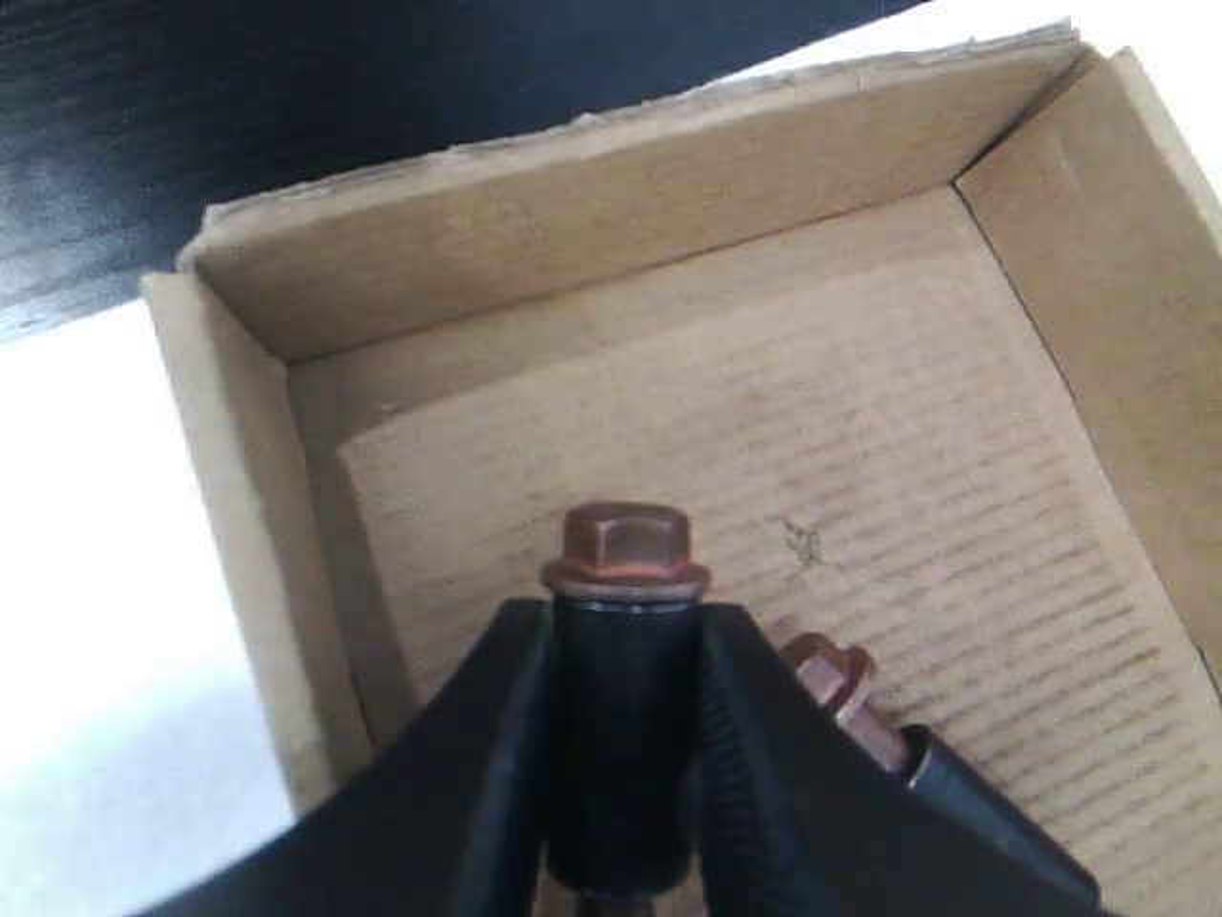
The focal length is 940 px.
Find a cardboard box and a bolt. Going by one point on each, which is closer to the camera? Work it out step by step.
Cardboard box: at (881, 314), depth: about 18.0 cm
Bolt: at (625, 549), depth: about 10.7 cm
Depths: 10.7 < 18.0
Answer: bolt
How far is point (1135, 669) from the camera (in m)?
0.17
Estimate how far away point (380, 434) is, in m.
0.15
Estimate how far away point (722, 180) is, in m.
0.15
